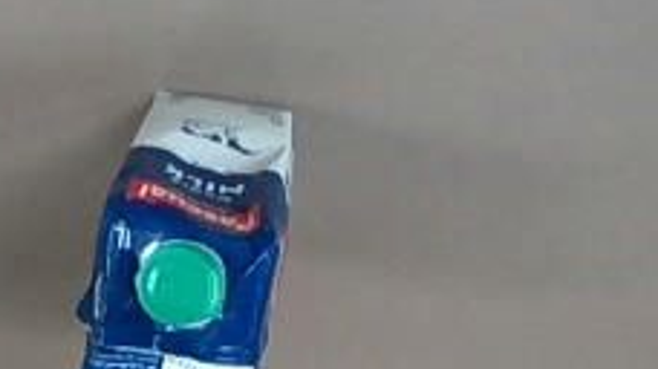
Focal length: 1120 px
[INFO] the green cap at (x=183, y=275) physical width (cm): 3.4
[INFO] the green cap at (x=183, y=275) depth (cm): 41.9
